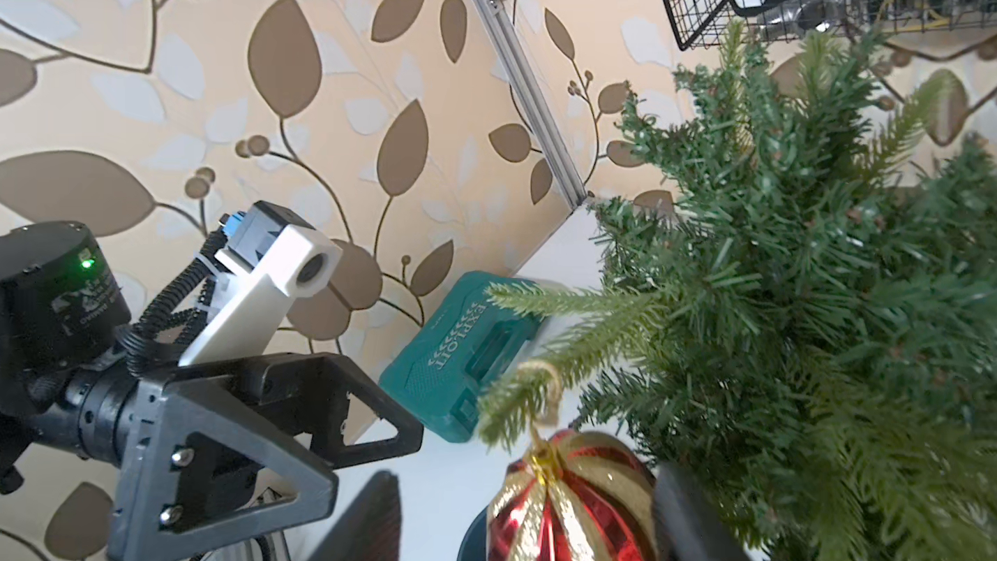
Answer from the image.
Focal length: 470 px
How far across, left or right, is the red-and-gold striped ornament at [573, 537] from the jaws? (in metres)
Right 0.017 metres

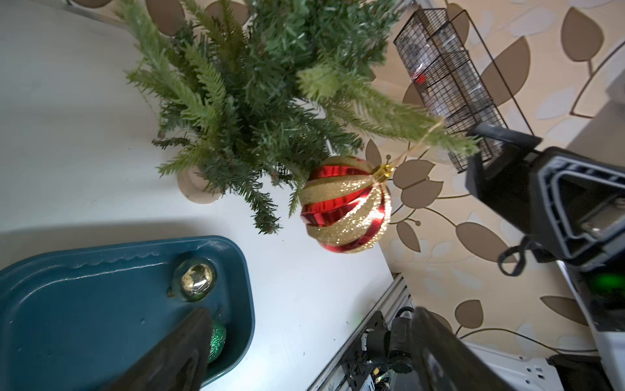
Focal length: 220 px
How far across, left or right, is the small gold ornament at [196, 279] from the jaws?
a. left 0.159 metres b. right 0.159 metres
a

